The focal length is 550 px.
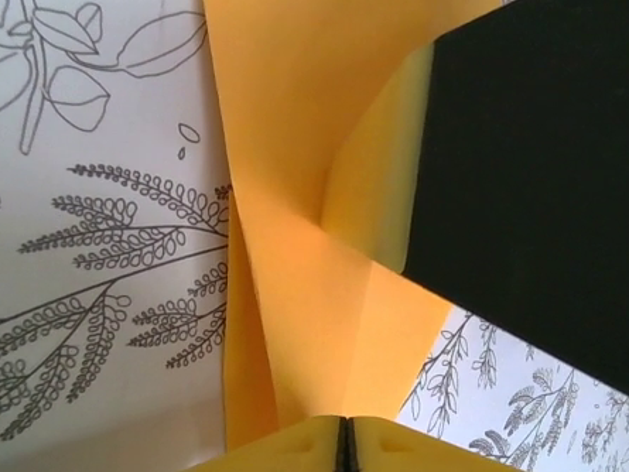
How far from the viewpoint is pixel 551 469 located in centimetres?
19.8

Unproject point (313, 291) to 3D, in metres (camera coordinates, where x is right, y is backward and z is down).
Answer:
(0.000, -0.116, 0.012)

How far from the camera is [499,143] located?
74 millimetres

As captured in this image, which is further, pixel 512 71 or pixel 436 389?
pixel 436 389

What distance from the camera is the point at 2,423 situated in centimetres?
7.7

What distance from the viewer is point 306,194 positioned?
0.116 m

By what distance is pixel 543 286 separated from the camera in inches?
2.66

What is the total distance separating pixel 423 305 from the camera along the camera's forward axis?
0.143 meters

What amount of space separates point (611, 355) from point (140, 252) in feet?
0.230

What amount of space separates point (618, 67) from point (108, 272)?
0.255 ft

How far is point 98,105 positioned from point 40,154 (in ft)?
0.040

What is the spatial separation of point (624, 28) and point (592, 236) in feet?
0.086

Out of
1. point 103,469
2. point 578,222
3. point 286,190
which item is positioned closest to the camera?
point 578,222

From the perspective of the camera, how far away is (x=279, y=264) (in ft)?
0.360

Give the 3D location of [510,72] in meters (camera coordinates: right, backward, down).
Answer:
(0.027, -0.075, -0.023)

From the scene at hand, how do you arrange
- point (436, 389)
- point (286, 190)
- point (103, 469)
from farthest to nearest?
point (436, 389), point (286, 190), point (103, 469)

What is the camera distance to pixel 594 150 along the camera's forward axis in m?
0.066

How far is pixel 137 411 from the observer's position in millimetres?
91

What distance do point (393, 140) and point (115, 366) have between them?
0.056 m

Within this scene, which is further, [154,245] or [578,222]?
[154,245]

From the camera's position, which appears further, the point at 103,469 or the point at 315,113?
the point at 315,113

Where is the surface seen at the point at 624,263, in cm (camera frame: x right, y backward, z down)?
(3.6, -6.2, 0.3)
